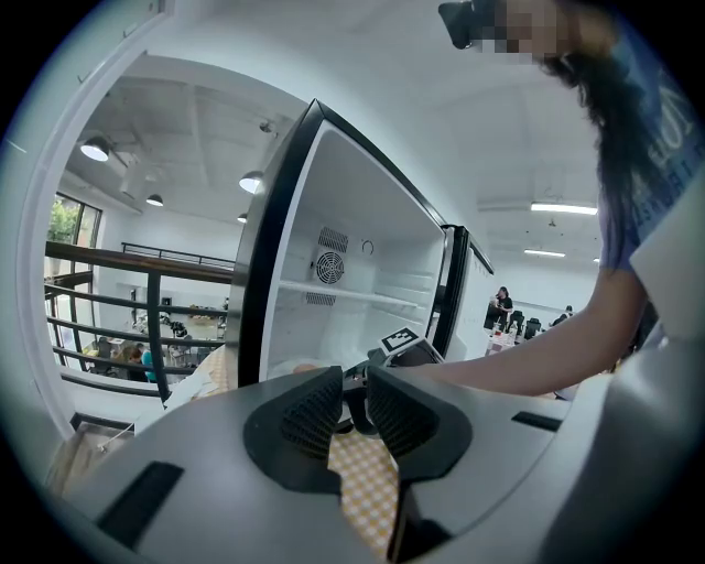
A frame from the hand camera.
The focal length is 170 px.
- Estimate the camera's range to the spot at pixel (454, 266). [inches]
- About 15.1 in.
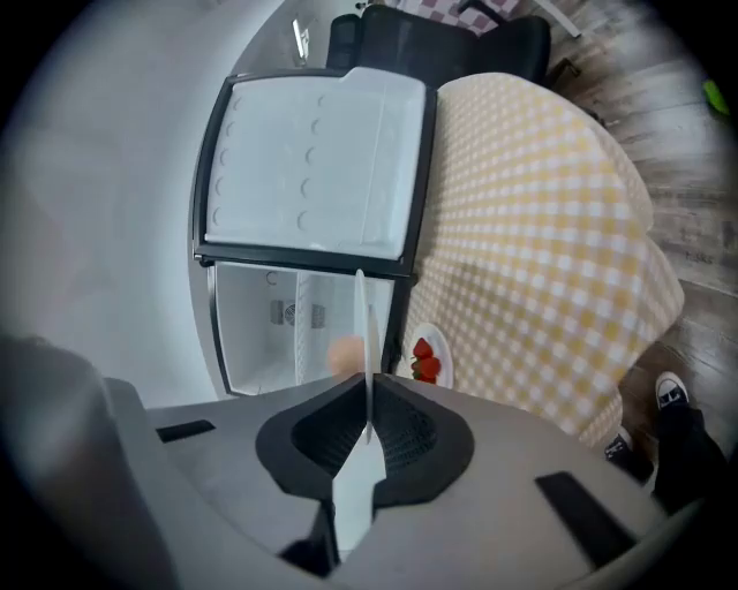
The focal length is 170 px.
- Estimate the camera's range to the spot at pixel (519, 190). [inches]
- About 5.0 in.
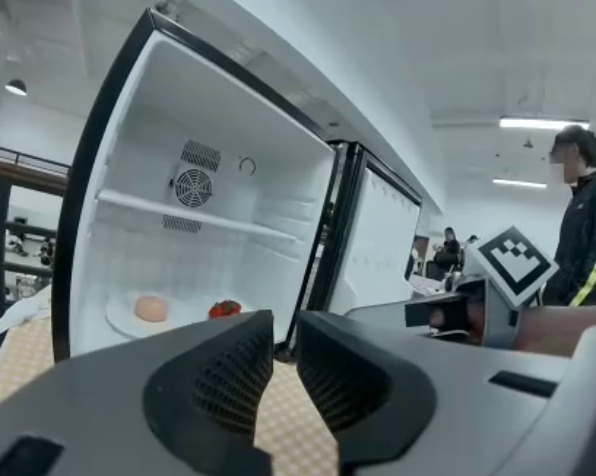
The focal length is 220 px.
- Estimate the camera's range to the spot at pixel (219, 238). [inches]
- About 20.9 in.
